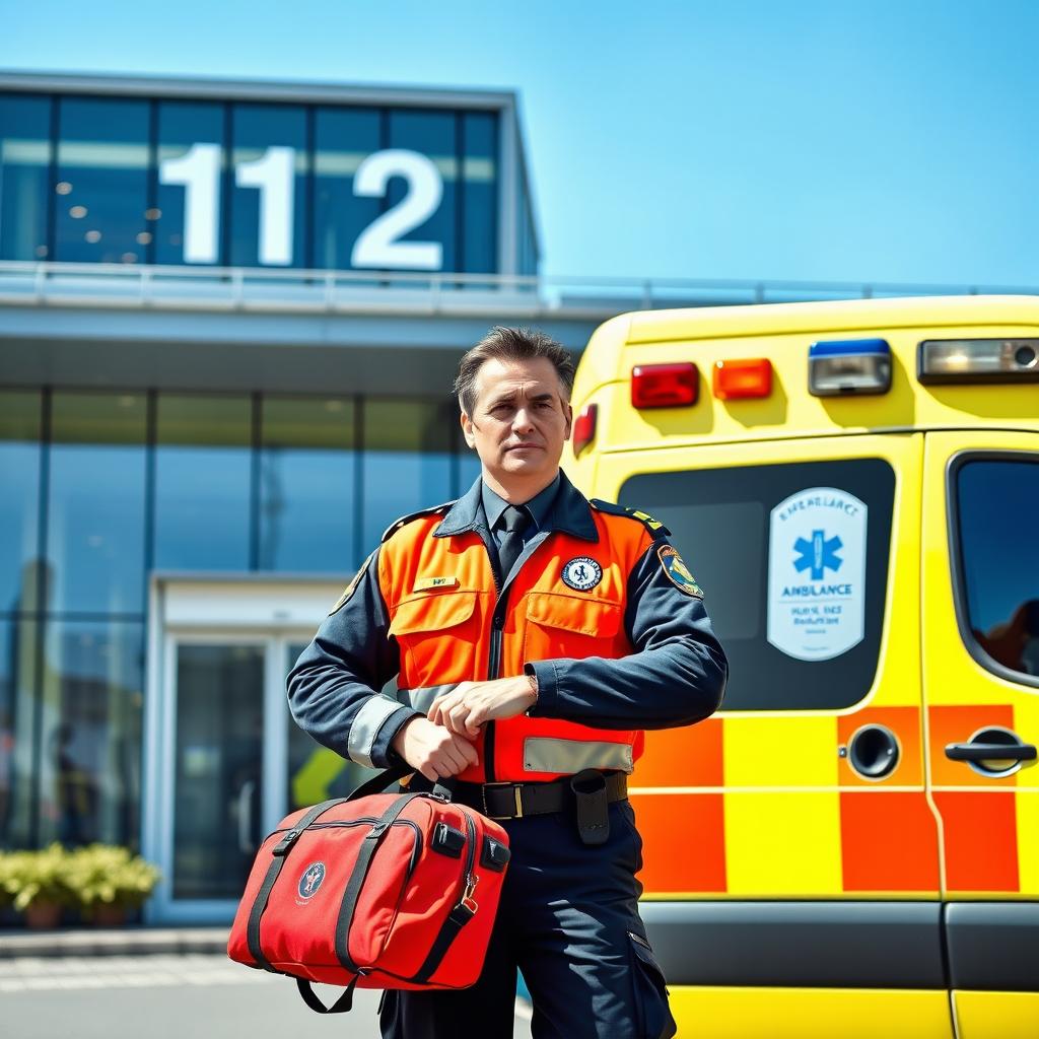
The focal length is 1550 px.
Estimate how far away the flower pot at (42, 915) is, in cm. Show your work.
Edge pixels: (23, 915), (61, 915)
Real span ≈ 34.4 cm
Apparent span = 61 - 23 = 38 px
Depth = focal length · real span / apparent span = 1550 · 34.4 / 38 = 1403.2 cm
